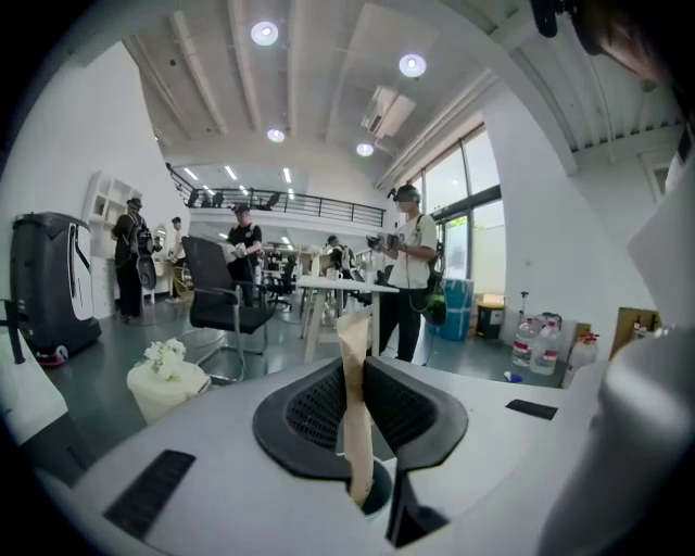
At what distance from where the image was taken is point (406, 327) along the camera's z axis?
1.25 meters

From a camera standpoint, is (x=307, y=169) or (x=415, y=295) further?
(x=307, y=169)

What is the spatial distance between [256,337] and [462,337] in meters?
2.66

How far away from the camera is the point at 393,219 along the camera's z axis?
5.29 metres

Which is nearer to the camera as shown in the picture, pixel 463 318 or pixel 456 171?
pixel 463 318

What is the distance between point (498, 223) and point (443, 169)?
2.19 m

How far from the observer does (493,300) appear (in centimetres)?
239.8

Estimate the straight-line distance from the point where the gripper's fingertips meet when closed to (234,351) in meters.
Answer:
1.67

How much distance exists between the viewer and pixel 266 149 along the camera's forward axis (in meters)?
4.38

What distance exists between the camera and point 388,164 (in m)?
5.45

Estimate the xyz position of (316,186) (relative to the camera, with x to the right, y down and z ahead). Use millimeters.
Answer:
(-1188, -3137, 5142)

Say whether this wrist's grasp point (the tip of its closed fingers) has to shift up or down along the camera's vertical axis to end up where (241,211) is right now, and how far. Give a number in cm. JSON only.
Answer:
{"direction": "up", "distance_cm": 91.3}

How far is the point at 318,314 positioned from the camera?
2.866 ft

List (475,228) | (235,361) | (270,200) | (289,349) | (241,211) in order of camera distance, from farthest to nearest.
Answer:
(270,200), (475,228), (241,211), (289,349), (235,361)

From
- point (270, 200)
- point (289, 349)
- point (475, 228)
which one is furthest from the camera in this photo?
point (270, 200)

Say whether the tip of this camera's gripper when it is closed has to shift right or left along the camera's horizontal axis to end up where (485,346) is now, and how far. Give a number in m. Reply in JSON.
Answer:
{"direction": "right", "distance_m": 1.767}

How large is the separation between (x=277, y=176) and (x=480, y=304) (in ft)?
22.58

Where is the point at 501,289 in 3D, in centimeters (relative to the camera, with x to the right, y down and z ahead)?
(262.6, 21.0, 228.1)

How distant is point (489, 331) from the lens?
1964 millimetres

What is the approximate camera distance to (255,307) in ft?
4.13

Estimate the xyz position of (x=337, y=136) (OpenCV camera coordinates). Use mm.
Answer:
(-478, -4819, 4560)

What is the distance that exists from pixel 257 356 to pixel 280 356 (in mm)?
203

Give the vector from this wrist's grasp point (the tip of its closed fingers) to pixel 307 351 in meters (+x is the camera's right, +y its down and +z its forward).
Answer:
(-0.256, 0.370, 0.765)

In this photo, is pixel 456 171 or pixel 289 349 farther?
pixel 456 171

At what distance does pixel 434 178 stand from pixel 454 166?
27.70 inches

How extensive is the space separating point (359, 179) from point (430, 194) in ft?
8.96

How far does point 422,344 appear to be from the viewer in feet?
6.25
